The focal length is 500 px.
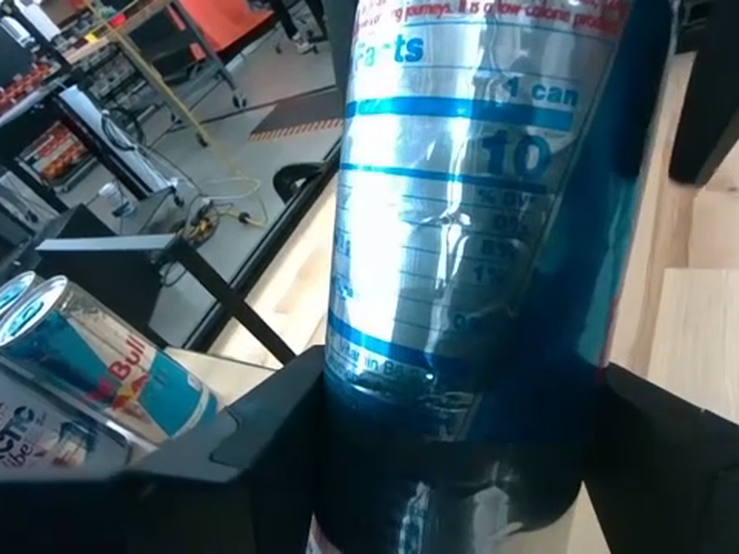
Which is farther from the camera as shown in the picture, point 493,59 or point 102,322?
point 102,322

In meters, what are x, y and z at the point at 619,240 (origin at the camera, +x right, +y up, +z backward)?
(0.037, 0.005, -0.072)

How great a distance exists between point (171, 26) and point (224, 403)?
4641mm

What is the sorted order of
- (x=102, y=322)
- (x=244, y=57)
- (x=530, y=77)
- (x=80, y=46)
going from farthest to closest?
1. (x=244, y=57)
2. (x=80, y=46)
3. (x=102, y=322)
4. (x=530, y=77)

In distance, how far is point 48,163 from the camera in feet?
13.917

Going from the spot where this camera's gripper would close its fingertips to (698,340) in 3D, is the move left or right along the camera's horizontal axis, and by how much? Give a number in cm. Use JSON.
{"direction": "right", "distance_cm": 17.0}

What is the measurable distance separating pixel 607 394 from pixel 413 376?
0.113 ft

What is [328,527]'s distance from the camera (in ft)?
0.280

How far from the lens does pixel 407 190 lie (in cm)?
7.1

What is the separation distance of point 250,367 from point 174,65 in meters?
4.668

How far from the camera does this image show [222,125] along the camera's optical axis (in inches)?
166.99

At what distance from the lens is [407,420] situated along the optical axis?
0.074 m

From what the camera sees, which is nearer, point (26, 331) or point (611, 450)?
point (611, 450)

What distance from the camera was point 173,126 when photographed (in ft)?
15.569

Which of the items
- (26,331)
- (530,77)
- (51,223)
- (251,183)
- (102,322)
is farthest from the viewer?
(251,183)

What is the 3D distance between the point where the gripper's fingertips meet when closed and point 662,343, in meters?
0.231

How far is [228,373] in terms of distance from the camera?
1.291 ft

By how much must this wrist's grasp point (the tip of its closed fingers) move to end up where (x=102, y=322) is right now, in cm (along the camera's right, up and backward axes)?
(-17.7, -0.7, -20.0)

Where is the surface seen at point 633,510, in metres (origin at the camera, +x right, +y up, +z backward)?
(0.040, -0.036, -0.073)

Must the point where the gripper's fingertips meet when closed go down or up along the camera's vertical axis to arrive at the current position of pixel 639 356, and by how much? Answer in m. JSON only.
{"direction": "down", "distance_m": 0.027}

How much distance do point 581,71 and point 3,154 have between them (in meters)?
3.499

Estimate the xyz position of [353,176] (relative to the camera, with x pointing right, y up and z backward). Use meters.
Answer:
(-0.002, 0.016, -0.079)

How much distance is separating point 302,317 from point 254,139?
3394 millimetres

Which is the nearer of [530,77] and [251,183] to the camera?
[530,77]

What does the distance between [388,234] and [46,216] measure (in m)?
3.575

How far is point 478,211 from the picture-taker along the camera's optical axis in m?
0.067

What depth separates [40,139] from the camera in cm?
305.1
